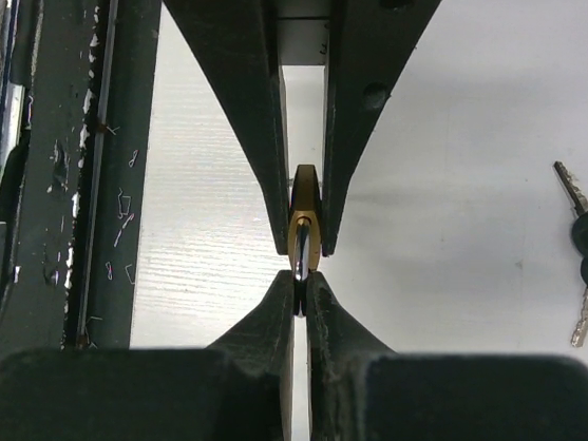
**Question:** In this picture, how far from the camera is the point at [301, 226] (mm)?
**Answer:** 155

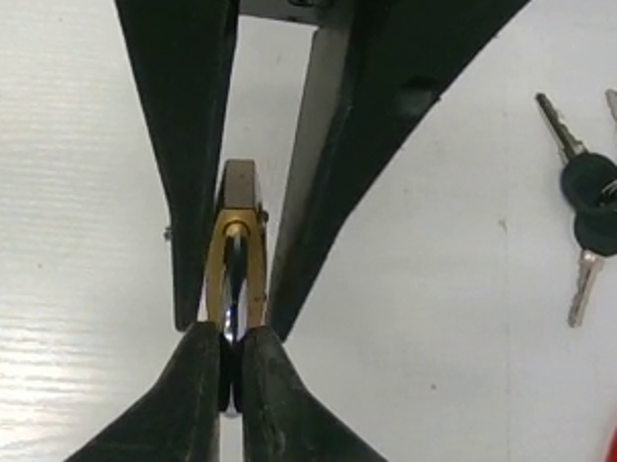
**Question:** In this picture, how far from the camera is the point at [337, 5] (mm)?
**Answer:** 172

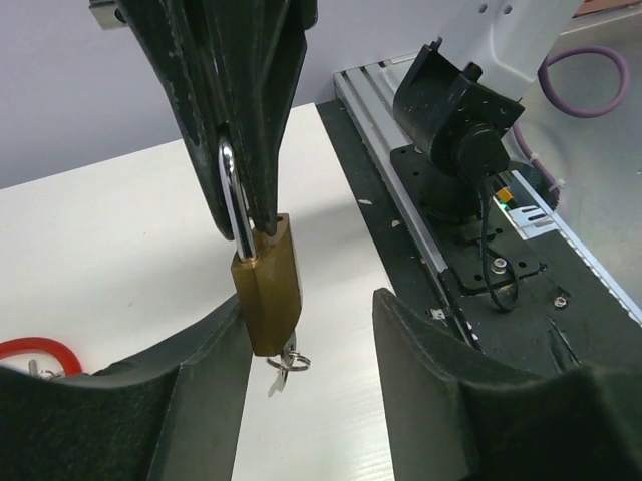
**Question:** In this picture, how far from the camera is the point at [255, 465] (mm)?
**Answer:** 276

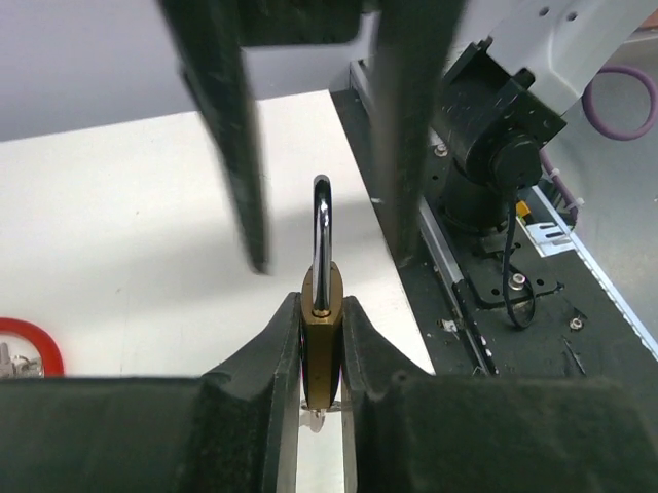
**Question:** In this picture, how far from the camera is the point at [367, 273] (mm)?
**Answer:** 358

